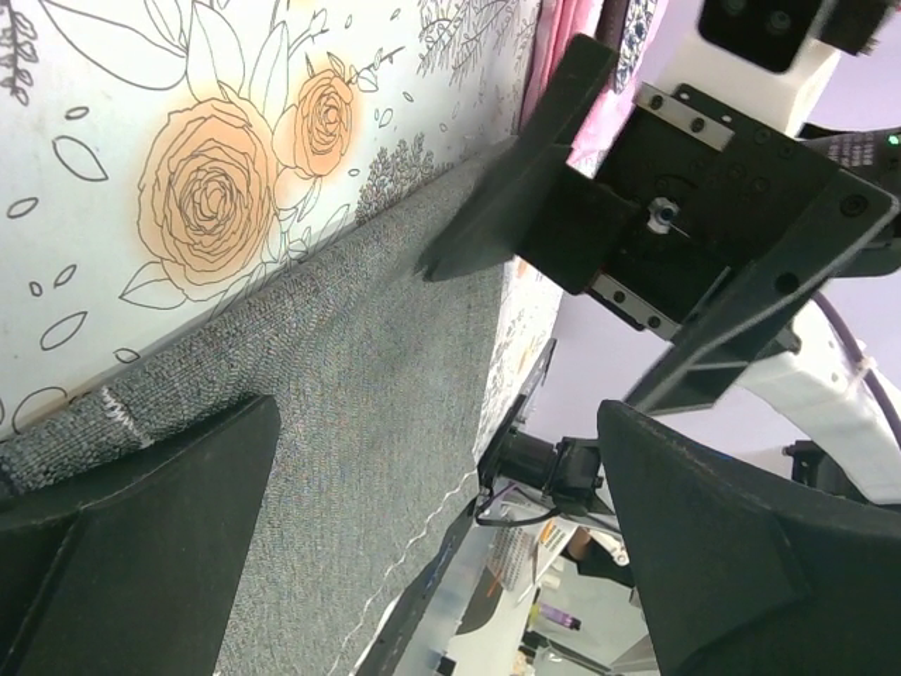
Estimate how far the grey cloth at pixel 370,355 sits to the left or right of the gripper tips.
Maybe 24 mm to the left.
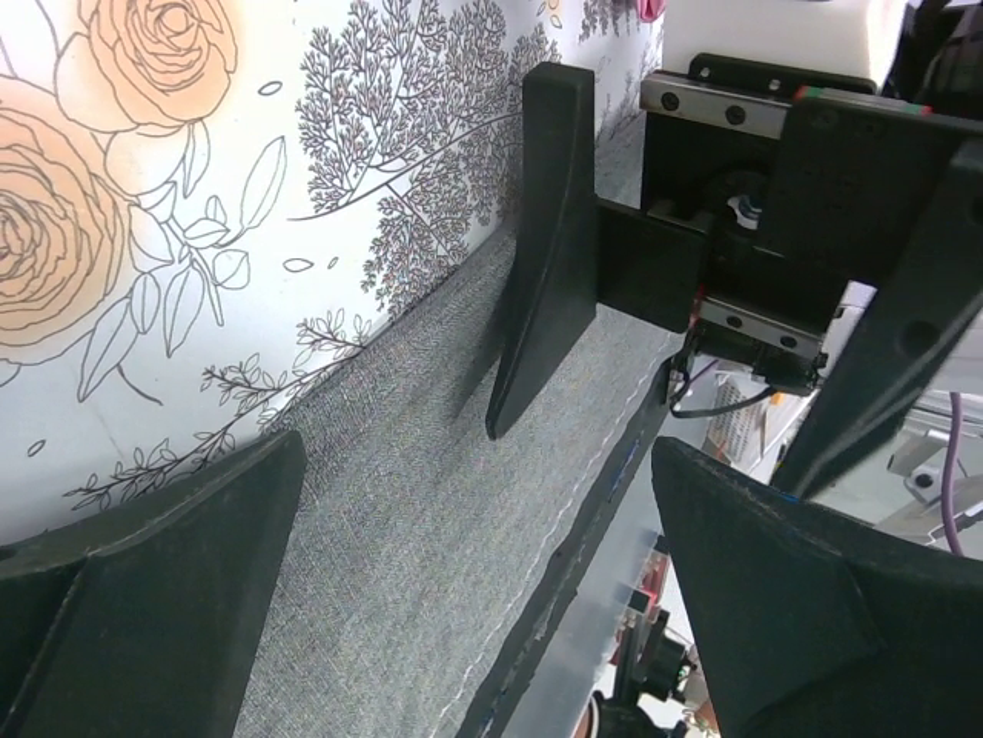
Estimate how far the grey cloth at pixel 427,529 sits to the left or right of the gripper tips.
Maybe 19 mm to the left.
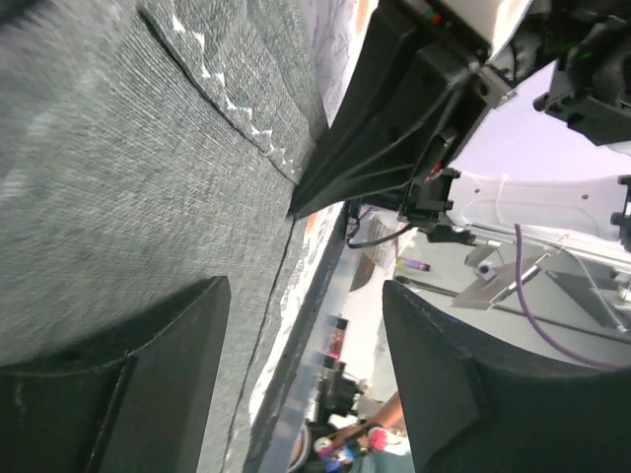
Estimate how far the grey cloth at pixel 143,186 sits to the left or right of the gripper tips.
Maybe 41 mm to the left.
